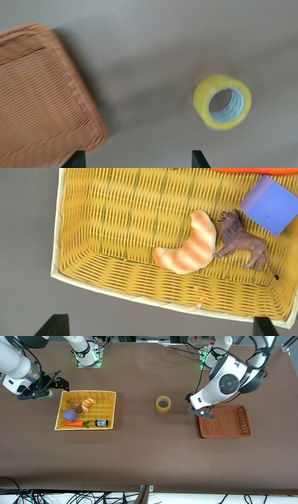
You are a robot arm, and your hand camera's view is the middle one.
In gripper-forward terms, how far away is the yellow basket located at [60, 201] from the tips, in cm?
31.3
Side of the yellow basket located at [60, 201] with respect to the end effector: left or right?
left
